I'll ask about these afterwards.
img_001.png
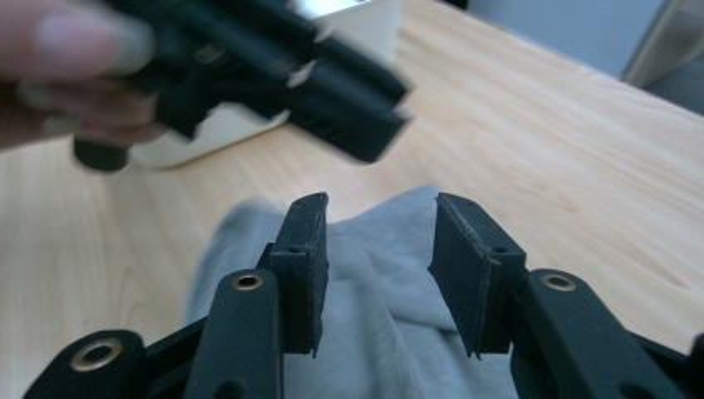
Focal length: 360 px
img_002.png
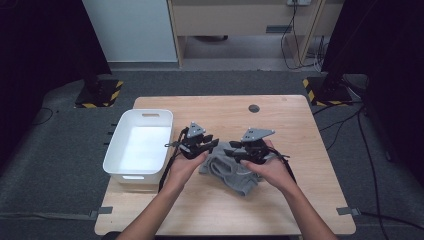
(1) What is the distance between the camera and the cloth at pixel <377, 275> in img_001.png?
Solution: Approximately 22 centimetres.
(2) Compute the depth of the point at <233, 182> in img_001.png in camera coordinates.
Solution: Approximately 29 centimetres.
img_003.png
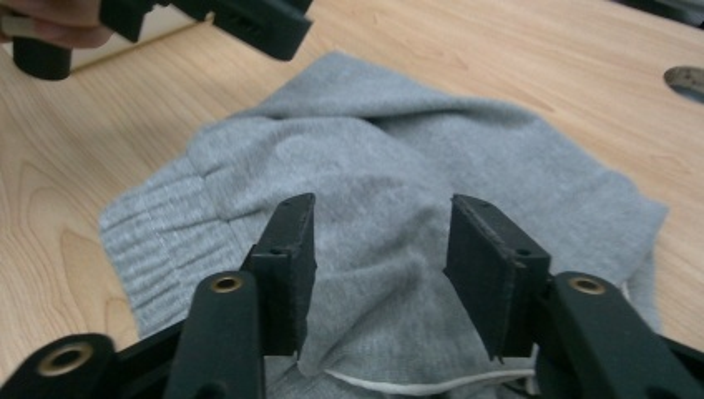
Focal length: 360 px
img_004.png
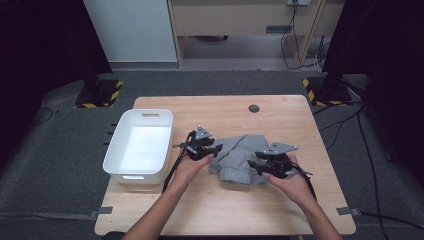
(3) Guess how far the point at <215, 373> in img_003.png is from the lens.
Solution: Approximately 5 centimetres.
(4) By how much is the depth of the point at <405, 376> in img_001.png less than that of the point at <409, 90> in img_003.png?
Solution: 5 centimetres.
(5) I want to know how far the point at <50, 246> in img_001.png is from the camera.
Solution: Approximately 26 centimetres.
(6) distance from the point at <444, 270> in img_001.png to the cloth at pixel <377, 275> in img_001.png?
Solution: Approximately 13 centimetres.
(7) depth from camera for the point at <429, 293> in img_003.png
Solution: Approximately 13 centimetres.
